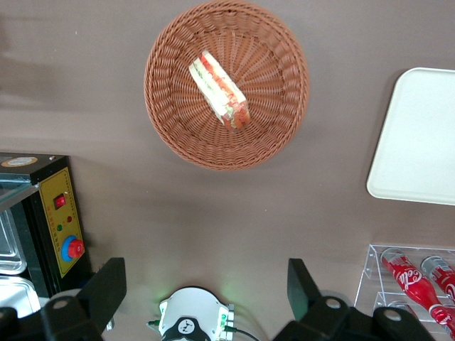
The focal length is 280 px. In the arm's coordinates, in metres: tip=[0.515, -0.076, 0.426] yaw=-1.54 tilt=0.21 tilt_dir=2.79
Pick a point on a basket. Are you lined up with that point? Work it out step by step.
Basket: at (276, 106)
Going straight down, the gripper lands at: (237, 128)
Gap right in the picture ≈ 0.077 m
Gap up in the picture ≈ 0.039 m
Picture right, in the arm's axes = (cos(yaw), sin(yaw)) = (cos(-1.54), sin(-1.54)) = (0.031, -1.000)
Picture up, in the arm's axes = (-sin(yaw), cos(yaw)) = (1.000, 0.031)
Move = gap right × picture right + gap up × picture up = 0.077 × (0.031, -1.000) + 0.039 × (1.000, 0.031) = (0.041, -0.076) m
Target = tip + move = (0.515, -0.076) + (0.041, -0.076) = (0.556, -0.152) m
Length of the move = √(0.041² + (-0.076)²) = 0.086 m
Lined up (within 0.02 m)? 0.086 ≥ 0.02, so no
